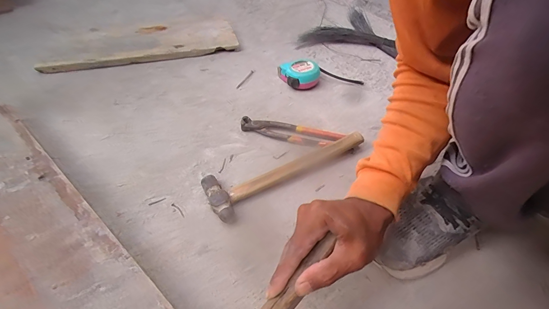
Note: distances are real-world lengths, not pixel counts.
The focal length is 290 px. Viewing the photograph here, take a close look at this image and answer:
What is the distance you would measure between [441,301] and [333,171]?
23.5 cm

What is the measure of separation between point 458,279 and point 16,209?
61.9cm

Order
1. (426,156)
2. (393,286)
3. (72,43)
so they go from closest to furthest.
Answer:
(426,156) < (393,286) < (72,43)

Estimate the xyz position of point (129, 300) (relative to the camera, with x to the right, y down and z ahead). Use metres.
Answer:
(-0.164, 0.164, 0.329)

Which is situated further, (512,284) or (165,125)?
(165,125)

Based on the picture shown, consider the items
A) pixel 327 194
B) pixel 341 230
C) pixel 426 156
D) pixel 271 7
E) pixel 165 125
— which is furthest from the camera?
pixel 271 7

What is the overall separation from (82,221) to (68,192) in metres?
0.06

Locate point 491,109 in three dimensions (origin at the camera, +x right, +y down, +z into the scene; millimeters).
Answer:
(128, -27, 173)

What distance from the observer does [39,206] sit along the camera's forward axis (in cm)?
40.1

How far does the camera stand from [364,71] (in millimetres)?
723

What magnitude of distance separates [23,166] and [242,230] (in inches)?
13.76

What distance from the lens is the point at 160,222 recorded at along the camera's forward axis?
44.4cm

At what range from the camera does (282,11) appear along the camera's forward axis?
3.000ft

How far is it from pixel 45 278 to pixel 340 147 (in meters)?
0.45

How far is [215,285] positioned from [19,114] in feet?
1.68

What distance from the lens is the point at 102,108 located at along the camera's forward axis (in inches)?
24.12

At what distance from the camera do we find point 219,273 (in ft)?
1.30

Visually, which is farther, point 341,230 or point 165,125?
point 165,125

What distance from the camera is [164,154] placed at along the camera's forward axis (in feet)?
1.75

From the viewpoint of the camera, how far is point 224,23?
31.88 inches

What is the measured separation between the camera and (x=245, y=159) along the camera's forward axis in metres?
0.52

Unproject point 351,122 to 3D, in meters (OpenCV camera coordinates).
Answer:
(0.156, -0.065, 0.589)

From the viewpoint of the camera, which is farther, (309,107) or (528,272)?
(309,107)
